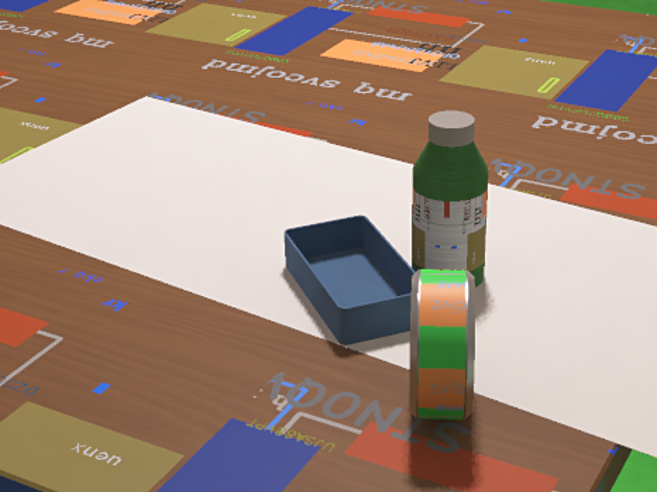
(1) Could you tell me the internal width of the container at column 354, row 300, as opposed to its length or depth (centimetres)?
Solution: 5.9 centimeters
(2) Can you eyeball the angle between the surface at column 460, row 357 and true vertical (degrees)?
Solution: 23°
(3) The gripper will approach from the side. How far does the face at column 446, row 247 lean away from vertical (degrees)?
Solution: 0°
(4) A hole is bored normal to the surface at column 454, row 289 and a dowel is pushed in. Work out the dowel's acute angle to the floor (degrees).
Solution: 78°
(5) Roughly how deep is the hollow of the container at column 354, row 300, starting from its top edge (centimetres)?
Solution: 2.6 centimeters
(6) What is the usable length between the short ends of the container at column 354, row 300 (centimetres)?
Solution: 11.3 centimeters
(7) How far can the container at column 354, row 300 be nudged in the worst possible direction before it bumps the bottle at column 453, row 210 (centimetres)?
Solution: 1.3 centimeters
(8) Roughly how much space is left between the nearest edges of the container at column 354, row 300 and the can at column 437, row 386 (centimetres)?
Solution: 3.8 centimeters
